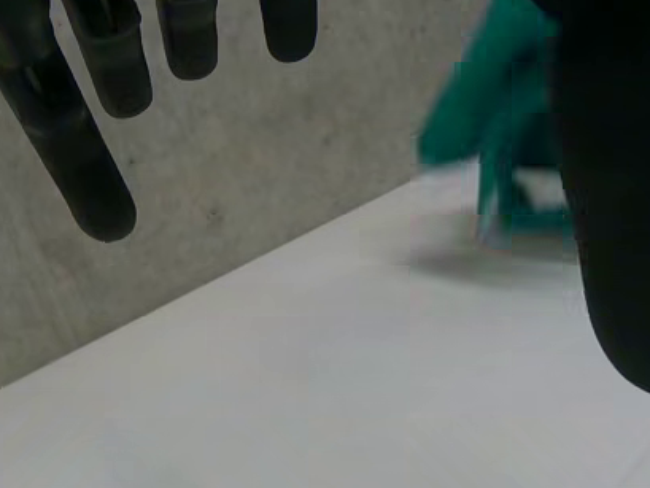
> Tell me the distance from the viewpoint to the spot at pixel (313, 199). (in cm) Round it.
86 cm.
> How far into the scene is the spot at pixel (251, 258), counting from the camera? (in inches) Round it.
32 in.
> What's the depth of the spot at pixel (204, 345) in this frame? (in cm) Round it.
58 cm.
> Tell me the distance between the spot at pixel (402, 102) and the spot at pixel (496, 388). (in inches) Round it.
25 in.
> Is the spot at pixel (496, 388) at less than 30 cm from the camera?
No.
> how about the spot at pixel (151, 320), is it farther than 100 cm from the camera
No.
